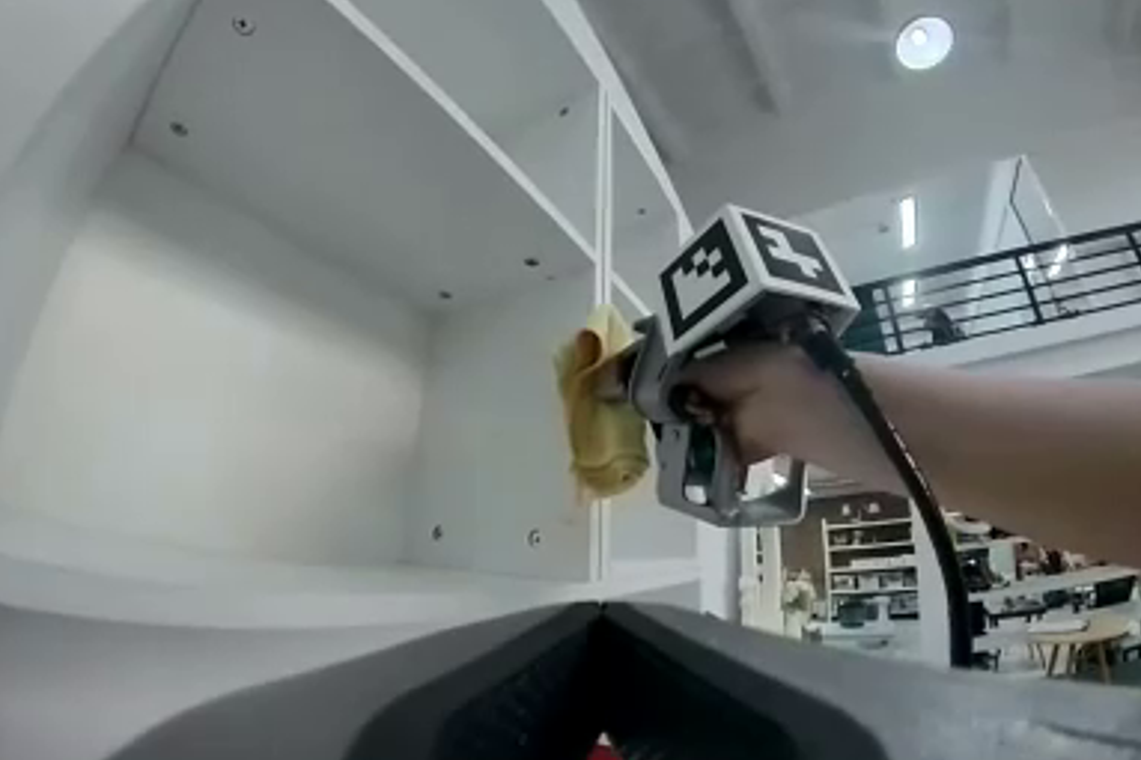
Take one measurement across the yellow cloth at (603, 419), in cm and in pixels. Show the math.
Physical size ≈ 13.9 cm
Endpoints: (589, 319), (614, 496)
Apparent size = √((614 − 589)² + (496 − 319)²) = 179 px
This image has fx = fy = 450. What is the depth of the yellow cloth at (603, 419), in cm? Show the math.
Distance from the camera = focal length × physical size / apparent size = 450 × 13.9 / 179 = 34.9 cm
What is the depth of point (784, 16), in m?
2.753
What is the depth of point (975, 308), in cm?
345.3
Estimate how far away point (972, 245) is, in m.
3.661
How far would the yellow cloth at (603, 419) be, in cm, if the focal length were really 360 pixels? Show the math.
Distance from the camera = focal length × physical size / apparent size = 360 × 13.9 / 179 = 28.0 cm
